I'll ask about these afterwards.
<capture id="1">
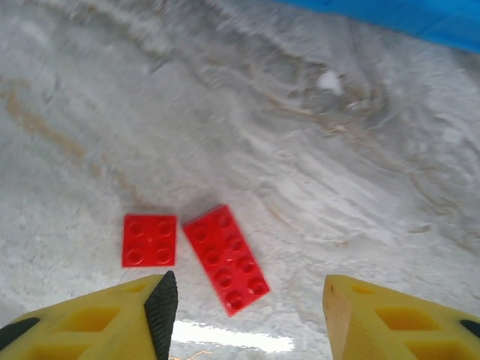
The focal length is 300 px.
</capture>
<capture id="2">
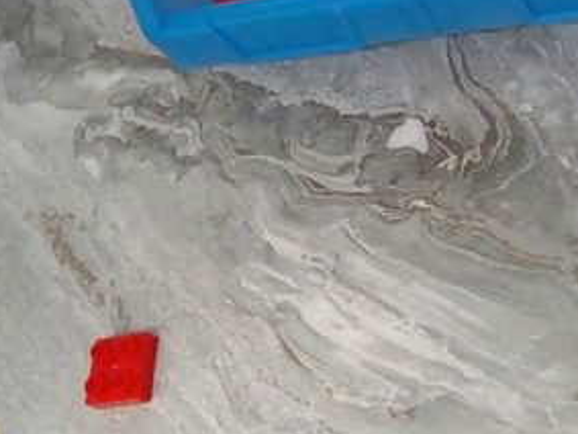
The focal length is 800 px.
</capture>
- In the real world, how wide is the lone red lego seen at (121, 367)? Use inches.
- 1.3 inches
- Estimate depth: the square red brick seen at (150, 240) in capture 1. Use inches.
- 6.9 inches
